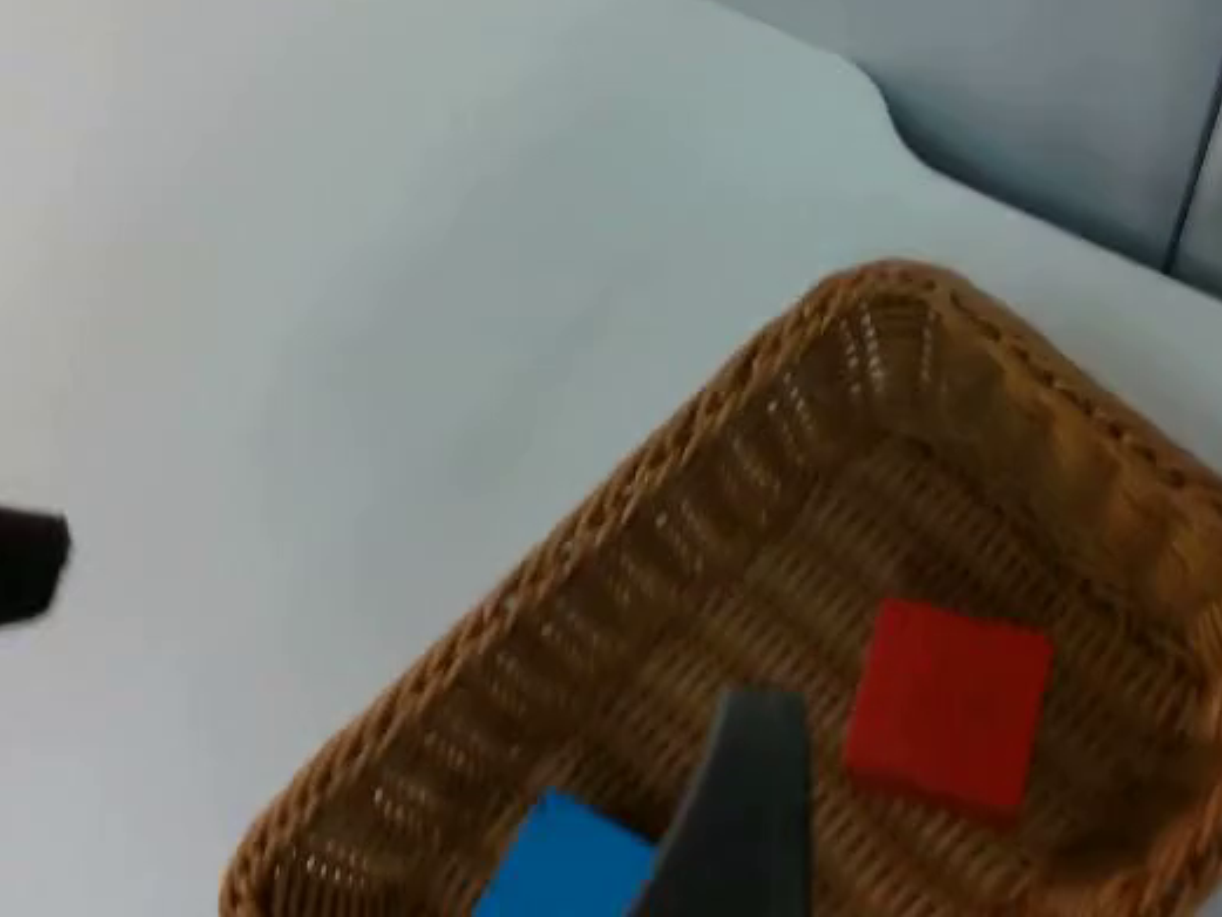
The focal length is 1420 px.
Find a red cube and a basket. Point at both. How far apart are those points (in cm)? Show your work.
Red cube: pixel (944, 728), depth ≈ 39.0 cm
Basket: pixel (897, 446), depth ≈ 47.5 cm
Gap across the image ≈ 7.4 cm
Depth gap = 47.5 - 39.0 = 8.5 cm
Distance = √(gap across the image² + depth gap²) = √(7.4² + 8.5²) = 11.3 cm
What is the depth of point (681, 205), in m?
0.539
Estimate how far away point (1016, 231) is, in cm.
51.0
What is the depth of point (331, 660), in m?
0.495
